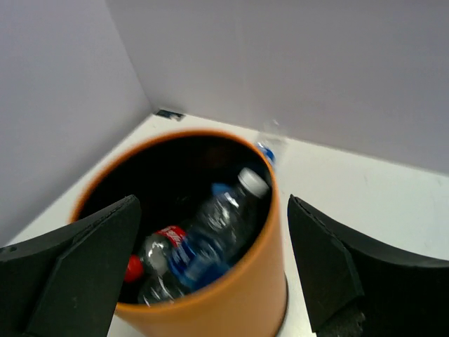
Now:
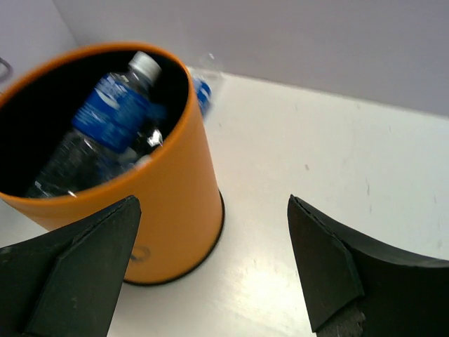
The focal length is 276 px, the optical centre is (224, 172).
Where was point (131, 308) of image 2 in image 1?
out of view
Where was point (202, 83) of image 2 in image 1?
[266, 150]
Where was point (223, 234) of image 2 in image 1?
[287, 320]
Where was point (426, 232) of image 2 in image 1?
out of view
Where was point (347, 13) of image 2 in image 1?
[427, 89]
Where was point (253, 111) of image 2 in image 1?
[318, 180]
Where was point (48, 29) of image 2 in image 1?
[129, 94]
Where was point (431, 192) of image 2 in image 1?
out of view
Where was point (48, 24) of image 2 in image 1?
[129, 90]
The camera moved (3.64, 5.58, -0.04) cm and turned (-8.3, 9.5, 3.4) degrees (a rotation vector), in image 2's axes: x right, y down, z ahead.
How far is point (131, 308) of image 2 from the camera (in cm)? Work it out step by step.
Same point in image 1: out of view, so can't triangulate
Estimated depth: about 40.4 cm
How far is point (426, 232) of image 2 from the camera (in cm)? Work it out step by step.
Same point in image 1: out of view, so can't triangulate
Estimated depth: about 42.9 cm
